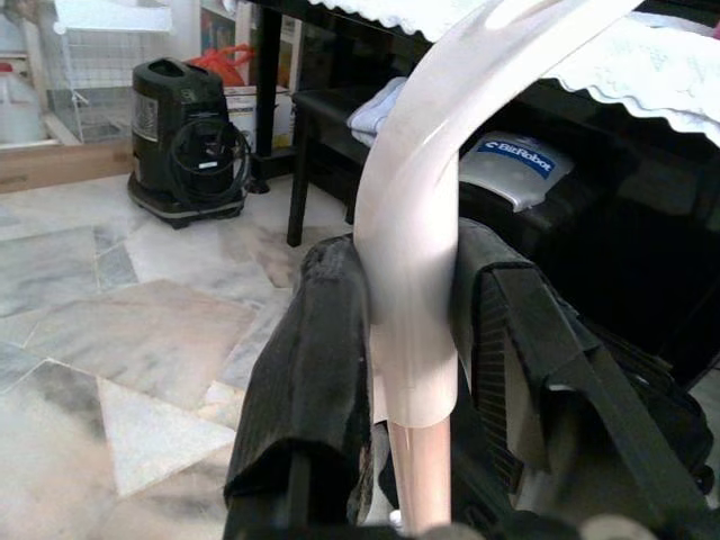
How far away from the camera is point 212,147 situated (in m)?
1.227

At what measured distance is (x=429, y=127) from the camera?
0.069m

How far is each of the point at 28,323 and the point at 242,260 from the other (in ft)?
1.643

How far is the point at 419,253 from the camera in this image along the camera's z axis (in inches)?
3.26

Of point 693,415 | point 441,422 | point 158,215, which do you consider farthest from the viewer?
point 158,215

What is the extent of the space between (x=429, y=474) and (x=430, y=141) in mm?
95

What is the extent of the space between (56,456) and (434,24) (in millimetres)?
1060

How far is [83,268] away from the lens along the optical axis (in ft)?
3.642

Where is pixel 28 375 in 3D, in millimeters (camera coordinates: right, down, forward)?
(-645, 221, 863)

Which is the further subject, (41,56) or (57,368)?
(41,56)

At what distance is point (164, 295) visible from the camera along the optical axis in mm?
1091

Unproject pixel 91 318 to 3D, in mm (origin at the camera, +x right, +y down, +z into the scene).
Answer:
(-601, 128, 993)

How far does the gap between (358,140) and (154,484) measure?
2.557 feet

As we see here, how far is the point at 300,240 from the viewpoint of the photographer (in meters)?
1.361

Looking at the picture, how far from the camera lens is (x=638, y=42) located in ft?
2.305

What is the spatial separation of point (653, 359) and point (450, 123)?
3.422ft

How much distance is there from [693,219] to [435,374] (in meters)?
1.056

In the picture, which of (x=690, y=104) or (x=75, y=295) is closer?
(x=690, y=104)

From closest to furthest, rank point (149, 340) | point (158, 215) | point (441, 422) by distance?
1. point (441, 422)
2. point (149, 340)
3. point (158, 215)

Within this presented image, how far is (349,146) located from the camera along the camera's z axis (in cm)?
105.5

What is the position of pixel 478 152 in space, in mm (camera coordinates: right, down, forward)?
(236, -220, 910)

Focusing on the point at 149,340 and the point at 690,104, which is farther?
the point at 149,340

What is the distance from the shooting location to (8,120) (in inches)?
56.03
